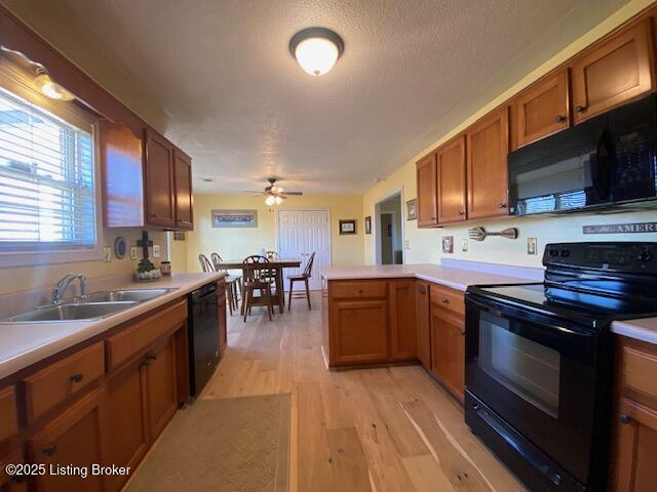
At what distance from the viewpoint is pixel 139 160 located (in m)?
2.00

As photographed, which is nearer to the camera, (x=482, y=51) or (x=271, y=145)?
(x=482, y=51)

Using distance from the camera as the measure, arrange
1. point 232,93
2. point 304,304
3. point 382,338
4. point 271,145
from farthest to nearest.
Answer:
point 304,304 > point 271,145 > point 382,338 > point 232,93

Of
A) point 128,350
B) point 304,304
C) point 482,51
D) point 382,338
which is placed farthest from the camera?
point 304,304

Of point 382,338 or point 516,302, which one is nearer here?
point 516,302

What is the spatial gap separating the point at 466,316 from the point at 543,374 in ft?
1.64

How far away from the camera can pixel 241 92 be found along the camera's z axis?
6.71 feet

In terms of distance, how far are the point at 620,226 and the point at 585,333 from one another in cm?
80

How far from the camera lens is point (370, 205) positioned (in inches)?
239

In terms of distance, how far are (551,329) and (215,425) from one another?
193cm

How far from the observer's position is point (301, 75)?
6.03 feet

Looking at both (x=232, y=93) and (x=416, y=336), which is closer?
(x=232, y=93)

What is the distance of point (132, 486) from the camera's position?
131cm

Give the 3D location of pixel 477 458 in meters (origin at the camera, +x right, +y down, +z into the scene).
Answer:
(0.79, 1.13, 1.46)

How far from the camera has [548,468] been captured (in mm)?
1149

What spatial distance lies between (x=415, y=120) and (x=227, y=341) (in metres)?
3.09

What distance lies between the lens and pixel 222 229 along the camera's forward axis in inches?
246

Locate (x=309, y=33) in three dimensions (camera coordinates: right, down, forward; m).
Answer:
(-0.10, -1.12, 1.46)

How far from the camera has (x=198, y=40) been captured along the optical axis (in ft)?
4.91

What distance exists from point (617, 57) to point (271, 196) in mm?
4019

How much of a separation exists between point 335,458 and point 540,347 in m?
1.16

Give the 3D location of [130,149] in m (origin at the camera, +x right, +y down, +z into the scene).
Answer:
(-1.44, -0.71, 2.02)

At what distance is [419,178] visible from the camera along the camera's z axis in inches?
115
